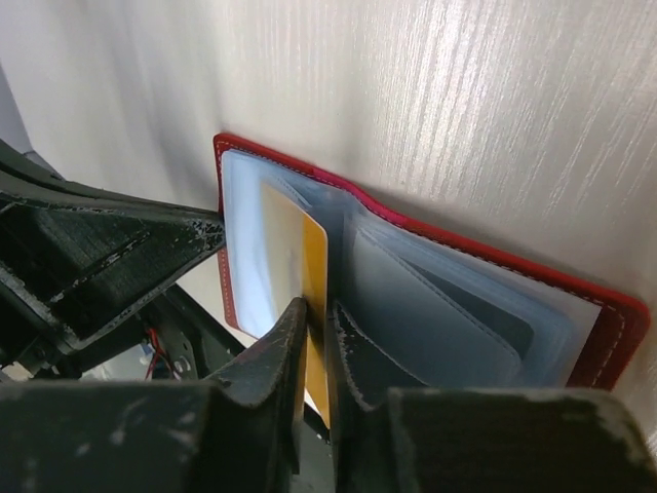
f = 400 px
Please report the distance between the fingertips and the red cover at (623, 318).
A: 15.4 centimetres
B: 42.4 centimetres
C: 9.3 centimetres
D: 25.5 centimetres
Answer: C: 9.3 centimetres
